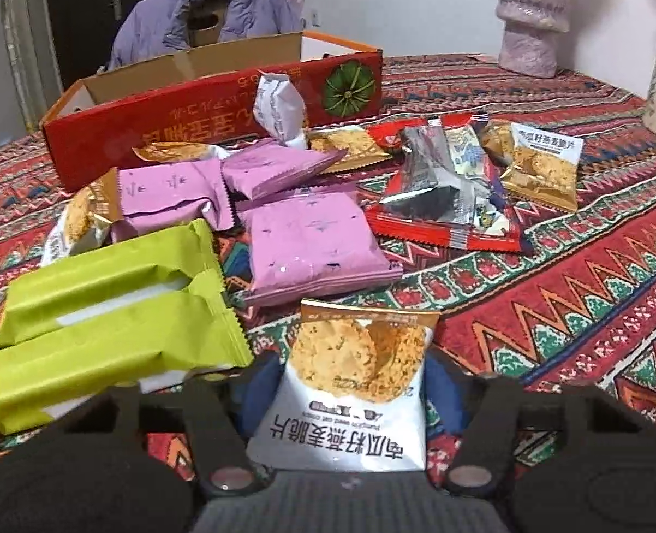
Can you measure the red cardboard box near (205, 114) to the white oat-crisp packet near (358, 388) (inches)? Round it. roughly 11 in
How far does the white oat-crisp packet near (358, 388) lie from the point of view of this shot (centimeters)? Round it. roughly 14 cm
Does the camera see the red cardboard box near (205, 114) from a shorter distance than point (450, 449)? no
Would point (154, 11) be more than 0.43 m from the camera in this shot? yes
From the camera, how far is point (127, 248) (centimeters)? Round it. roughly 20 cm
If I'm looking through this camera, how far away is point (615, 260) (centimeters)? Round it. roughly 21 cm
